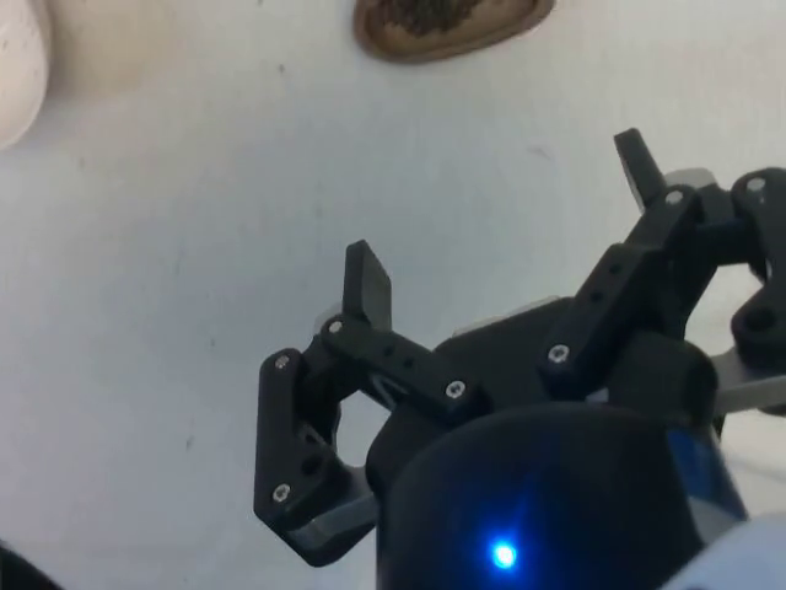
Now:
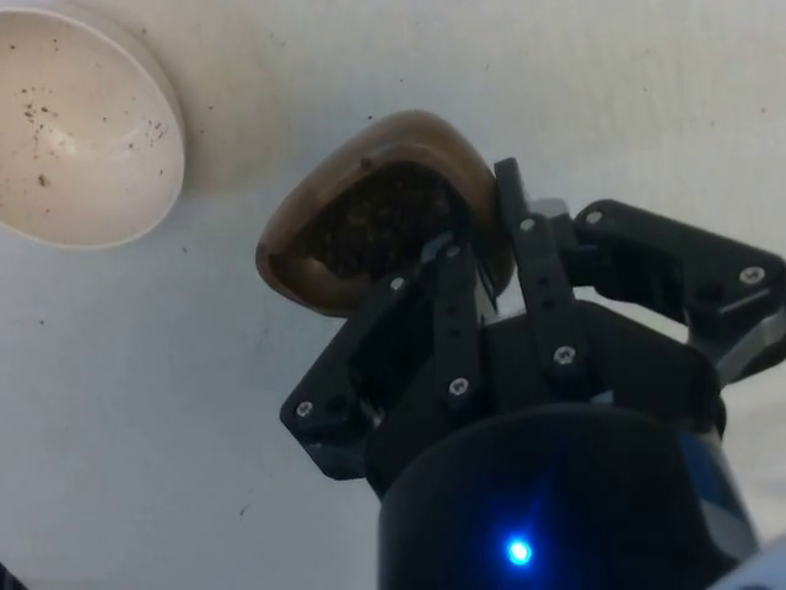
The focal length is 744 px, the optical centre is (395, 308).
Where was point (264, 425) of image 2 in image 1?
[195, 349]
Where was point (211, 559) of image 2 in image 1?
[162, 487]
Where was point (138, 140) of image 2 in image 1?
[11, 38]
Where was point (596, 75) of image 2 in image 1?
out of view
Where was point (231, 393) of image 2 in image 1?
[156, 316]
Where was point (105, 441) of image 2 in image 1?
[33, 371]
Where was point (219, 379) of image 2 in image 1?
[141, 301]
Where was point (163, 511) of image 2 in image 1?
[105, 441]
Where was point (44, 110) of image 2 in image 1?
out of view
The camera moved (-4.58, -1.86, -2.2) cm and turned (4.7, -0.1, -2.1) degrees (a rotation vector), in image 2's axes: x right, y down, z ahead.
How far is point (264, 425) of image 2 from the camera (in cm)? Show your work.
Match in image 1: (195, 349)
Lens distortion: small
Without the rotation = (195, 349) rotated by (-4.7, 0.1, 2.1) degrees = (192, 403)
Parallax in x = 192 - 264 = -72 px
Pixels from centre = 192 - 395 = -203 px
Depth = (focal length · move right - pixels from centre · move ahead) / parallax = (744 · (-4.58) - (-203) · (-2.2)) / (-72) = (-3407.52 - 446.6) / (-72) = -3854.12 / (-72) = 53.5 cm
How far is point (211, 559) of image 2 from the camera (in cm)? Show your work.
Match in image 1: (162, 487)
Lens distortion: small
Without the rotation = (162, 487) rotated by (-4.7, 0.1, 2.1) degrees = (150, 544)
Parallax in x = 150 - 211 = -61 px
Pixels from centre = 150 - 395 = -245 px
Depth = (focal length · move right - pixels from centre · move ahead) / parallax = (744 · (-4.58) - (-245) · (-2.2)) / (-61) = (-3407.52 - 539) / (-61) = -3946.52 / (-61) = 64.7 cm
